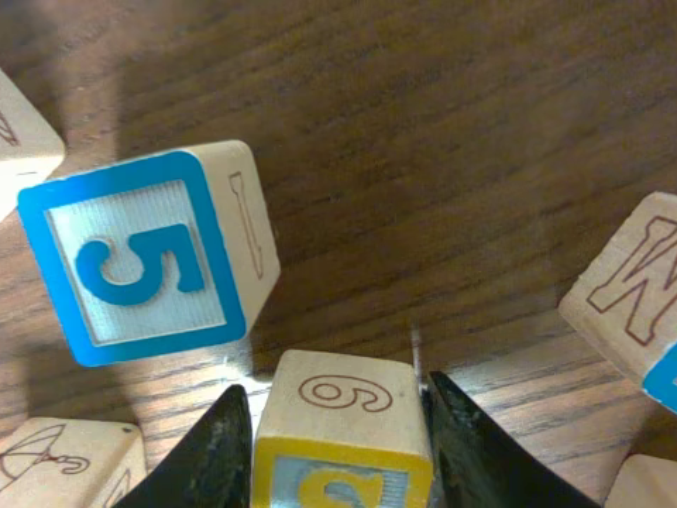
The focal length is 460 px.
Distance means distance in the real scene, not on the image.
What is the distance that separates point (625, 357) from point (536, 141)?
1.67 inches

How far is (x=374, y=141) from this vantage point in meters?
0.092

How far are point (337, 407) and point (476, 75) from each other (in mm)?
67

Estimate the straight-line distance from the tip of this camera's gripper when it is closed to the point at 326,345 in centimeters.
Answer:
1.6

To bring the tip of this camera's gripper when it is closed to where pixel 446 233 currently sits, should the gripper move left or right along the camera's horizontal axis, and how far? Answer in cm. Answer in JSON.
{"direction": "right", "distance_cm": 2.6}

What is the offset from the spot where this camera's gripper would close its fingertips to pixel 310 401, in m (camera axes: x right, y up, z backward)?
(-0.002, 0.007, 0.011)

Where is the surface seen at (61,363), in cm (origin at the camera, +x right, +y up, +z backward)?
(-6.7, -2.6, -10.8)

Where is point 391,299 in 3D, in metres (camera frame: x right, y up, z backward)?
(0.011, -0.010, -0.100)

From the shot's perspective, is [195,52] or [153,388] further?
[153,388]

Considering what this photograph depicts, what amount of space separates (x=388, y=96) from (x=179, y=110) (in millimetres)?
42

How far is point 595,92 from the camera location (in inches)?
3.45

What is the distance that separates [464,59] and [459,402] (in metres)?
0.063

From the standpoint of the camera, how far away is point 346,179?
0.094 m

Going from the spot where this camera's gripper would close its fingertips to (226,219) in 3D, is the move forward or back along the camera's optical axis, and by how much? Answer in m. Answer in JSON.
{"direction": "back", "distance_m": 0.027}

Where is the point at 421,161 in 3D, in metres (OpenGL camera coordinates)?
(0.016, 0.019, -0.092)

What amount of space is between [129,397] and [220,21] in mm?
87

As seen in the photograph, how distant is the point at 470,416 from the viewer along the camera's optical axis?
0.074m

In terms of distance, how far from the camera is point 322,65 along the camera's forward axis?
88 mm

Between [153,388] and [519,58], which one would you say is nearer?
[519,58]

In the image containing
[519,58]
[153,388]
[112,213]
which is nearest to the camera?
[112,213]

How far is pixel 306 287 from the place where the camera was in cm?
10.0

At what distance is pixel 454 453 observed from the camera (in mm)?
72

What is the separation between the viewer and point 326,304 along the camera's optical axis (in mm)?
101

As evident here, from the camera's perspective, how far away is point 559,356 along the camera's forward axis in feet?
0.335

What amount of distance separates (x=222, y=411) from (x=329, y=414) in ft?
0.062

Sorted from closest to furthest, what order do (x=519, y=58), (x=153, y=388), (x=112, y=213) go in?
(x=112, y=213), (x=519, y=58), (x=153, y=388)
